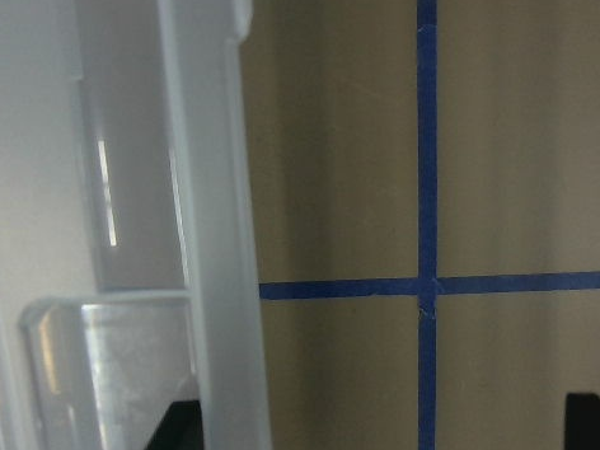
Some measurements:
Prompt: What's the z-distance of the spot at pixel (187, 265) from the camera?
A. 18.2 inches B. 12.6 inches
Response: B. 12.6 inches

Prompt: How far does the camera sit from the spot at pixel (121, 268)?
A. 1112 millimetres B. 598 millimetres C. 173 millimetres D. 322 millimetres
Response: D. 322 millimetres

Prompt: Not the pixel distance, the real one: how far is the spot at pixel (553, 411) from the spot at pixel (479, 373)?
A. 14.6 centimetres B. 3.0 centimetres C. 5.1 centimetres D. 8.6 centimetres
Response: C. 5.1 centimetres

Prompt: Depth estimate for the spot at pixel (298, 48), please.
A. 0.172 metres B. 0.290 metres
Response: B. 0.290 metres

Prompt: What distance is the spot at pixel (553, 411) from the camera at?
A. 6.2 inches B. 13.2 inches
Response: B. 13.2 inches

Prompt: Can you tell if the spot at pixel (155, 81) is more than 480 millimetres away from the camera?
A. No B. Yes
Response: A. No

